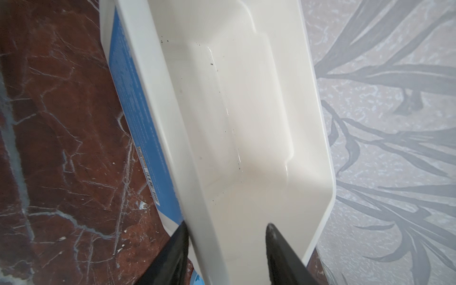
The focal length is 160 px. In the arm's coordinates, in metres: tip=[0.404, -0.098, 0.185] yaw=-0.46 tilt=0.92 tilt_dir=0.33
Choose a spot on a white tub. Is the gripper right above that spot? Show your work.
White tub: at (246, 98)
Spot straight below the gripper: (218, 231)
Gap right in the image ≈ 0.155 m
Gap up in the image ≈ 0.154 m
Image right, in the arm's axes = (cos(yaw), sin(yaw)) = (cos(-0.46), sin(-0.46)) = (0.896, -0.444)
Image up, in the arm's axes = (-sin(yaw), cos(yaw)) = (0.444, 0.896)
Move = gap right × image right + gap up × image up = 0.155 × (0.896, -0.444) + 0.154 × (0.444, 0.896) = (0.207, 0.069) m
Goal = tip + move = (0.404, -0.098) + (0.207, 0.069) = (0.611, -0.029) m
Distance to move = √(0.207² + 0.069²) = 0.218 m
Lined up (within 0.02 m)? 0.218 ≥ 0.02, so no
